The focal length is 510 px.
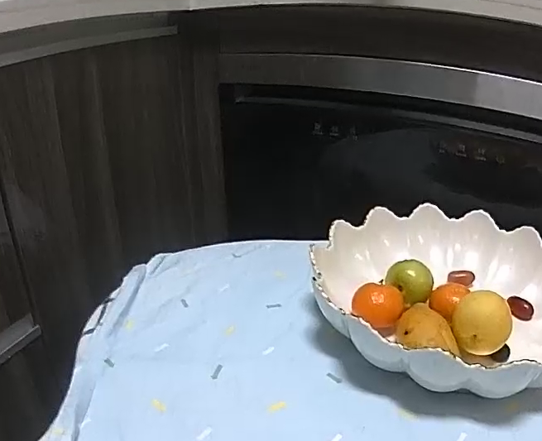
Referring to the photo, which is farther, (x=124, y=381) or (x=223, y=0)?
(x=223, y=0)

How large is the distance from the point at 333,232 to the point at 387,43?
12.58 inches

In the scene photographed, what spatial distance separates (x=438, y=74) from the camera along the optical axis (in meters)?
0.650

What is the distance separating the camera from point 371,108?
2.341 ft

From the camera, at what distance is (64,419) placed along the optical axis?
352 mm

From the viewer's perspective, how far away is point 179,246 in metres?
0.871

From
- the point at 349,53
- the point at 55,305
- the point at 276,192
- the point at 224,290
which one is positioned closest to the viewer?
the point at 224,290

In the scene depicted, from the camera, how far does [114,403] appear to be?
370 mm

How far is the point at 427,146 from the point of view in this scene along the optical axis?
0.696 metres

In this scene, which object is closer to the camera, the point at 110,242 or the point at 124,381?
the point at 124,381

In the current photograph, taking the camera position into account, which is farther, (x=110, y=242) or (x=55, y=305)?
(x=110, y=242)

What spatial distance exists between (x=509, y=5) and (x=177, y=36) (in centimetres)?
48.7

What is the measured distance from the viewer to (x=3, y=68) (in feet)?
1.657

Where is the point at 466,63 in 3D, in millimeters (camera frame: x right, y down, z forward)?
(255, -222, 627)

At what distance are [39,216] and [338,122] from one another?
1.426ft

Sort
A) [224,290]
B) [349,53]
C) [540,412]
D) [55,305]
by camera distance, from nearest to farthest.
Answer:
1. [540,412]
2. [224,290]
3. [55,305]
4. [349,53]

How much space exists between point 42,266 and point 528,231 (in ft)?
1.912

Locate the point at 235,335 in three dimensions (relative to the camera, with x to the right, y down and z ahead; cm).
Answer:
(-3.3, 10.5, 45.6)

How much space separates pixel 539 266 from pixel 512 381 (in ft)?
0.704

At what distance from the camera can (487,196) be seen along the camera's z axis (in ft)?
2.218

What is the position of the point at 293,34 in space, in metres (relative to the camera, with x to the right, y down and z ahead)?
(0.033, -0.280, 0.725)

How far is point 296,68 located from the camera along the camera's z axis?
0.744 m

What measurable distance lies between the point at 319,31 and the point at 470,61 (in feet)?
0.703
